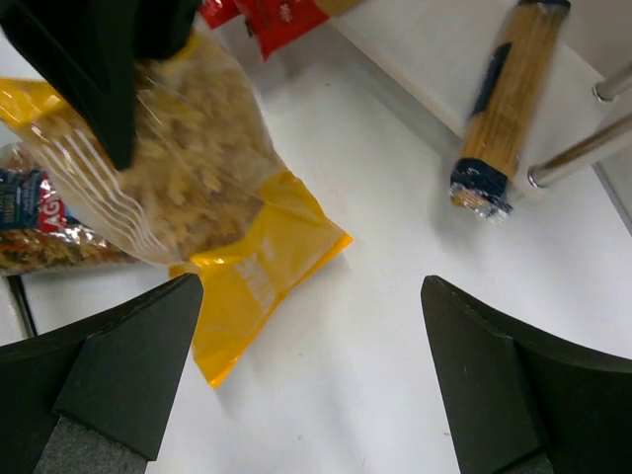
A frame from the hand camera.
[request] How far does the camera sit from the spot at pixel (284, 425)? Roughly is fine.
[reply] 40 centimetres
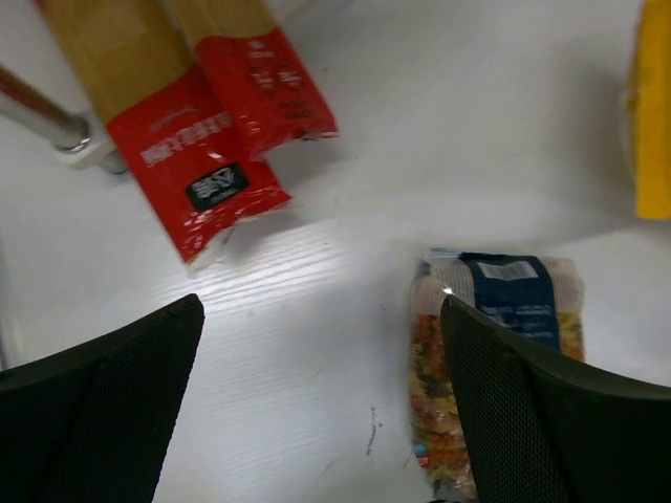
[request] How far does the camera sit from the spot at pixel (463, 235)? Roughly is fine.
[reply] 37 centimetres
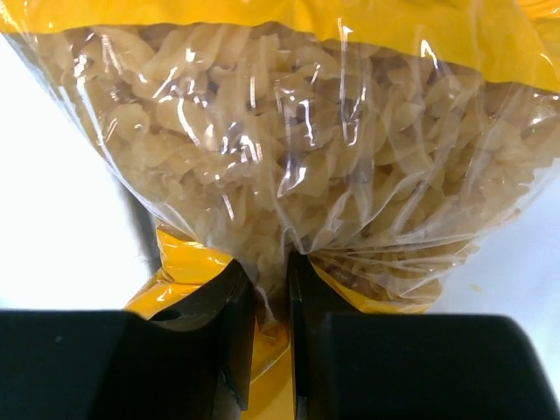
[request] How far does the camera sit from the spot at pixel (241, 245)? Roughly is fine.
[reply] 12 centimetres
